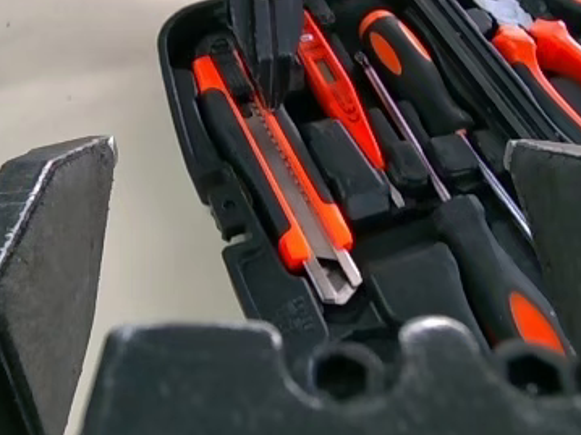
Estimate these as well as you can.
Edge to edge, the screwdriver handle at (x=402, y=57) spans 2.3cm.
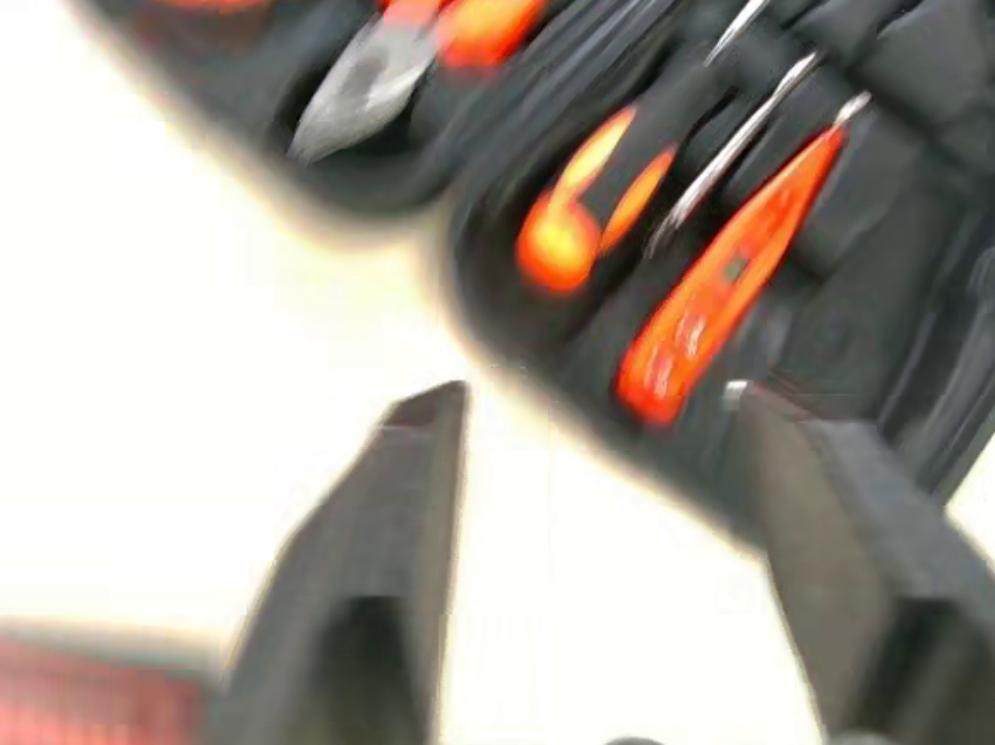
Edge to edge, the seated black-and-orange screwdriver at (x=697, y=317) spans 1.8cm.
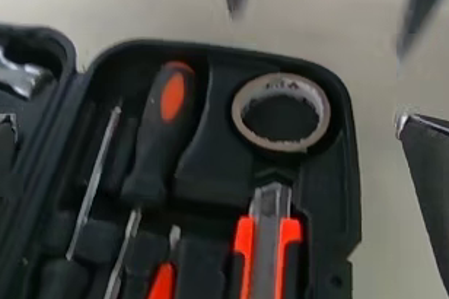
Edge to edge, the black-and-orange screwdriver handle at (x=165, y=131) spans 2.4cm.
